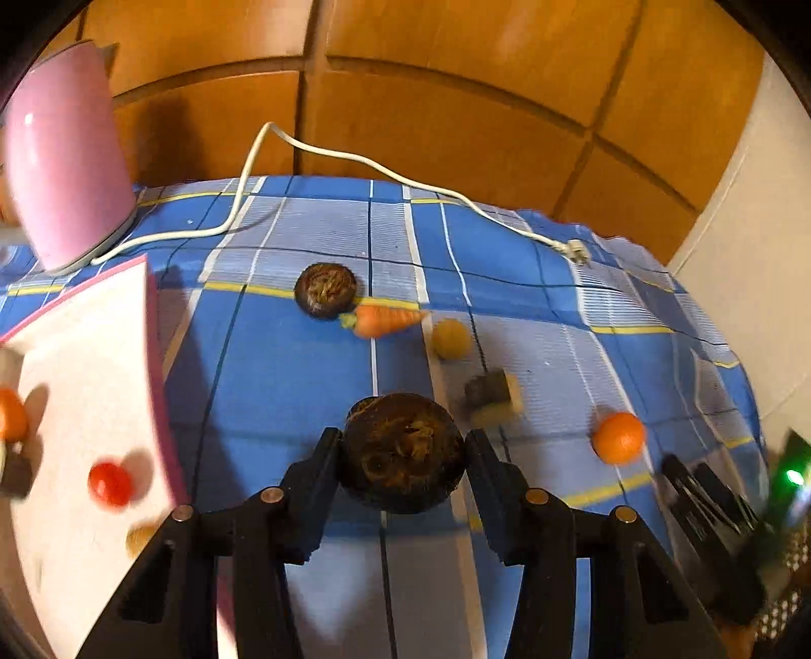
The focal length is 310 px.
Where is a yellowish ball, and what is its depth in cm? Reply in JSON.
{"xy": [451, 338], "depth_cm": 20.0}
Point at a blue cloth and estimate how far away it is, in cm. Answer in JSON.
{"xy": [284, 365], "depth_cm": 17.7}
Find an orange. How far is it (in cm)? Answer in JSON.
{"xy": [619, 437], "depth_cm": 16.3}
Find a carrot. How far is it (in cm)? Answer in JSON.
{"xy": [385, 321], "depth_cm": 19.7}
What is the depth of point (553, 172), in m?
0.363
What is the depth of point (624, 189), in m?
0.373
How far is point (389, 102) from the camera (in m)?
0.284
